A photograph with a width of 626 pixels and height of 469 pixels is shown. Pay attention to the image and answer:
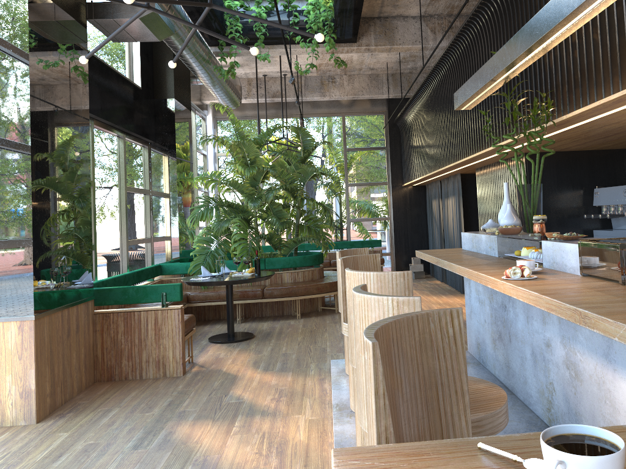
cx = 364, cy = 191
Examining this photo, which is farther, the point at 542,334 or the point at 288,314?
the point at 288,314

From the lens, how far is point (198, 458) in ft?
10.5

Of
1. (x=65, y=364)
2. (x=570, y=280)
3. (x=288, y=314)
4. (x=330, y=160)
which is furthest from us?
(x=330, y=160)

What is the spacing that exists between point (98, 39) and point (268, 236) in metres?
3.57

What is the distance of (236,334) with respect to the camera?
21.7ft

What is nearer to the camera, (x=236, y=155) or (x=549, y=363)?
(x=549, y=363)

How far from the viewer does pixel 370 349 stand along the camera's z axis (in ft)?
3.82

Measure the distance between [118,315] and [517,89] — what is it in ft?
13.8

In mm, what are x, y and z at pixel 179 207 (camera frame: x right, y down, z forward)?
(-2756, 241, 8070)

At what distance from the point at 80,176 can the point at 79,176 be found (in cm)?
3

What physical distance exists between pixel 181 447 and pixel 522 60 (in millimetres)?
3221

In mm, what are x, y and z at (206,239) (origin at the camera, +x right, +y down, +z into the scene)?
(-2329, 715, 7981)

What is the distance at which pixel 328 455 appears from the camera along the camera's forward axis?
3176 millimetres

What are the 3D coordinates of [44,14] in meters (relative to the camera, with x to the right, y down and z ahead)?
(-2.55, -1.41, 4.32)

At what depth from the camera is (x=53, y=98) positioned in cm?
440

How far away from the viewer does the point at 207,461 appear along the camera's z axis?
3.16 metres

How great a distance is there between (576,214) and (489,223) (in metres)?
2.60

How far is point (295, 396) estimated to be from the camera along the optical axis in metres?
4.25

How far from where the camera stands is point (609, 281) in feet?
7.74

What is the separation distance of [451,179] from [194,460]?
278 inches

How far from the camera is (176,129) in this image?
26.6 feet

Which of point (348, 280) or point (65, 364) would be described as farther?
point (65, 364)

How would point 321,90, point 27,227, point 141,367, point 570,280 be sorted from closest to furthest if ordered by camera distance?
point 570,280, point 27,227, point 141,367, point 321,90
